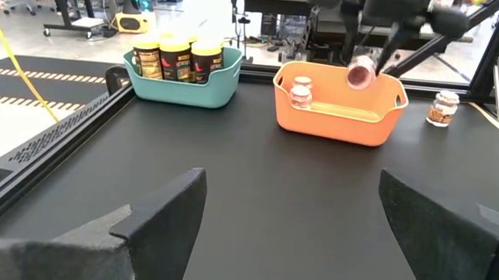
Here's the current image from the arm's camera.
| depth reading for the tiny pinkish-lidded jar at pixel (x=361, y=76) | 39.9cm |
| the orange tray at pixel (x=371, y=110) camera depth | 54.3cm |
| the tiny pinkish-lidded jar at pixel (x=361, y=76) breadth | 3.5cm |
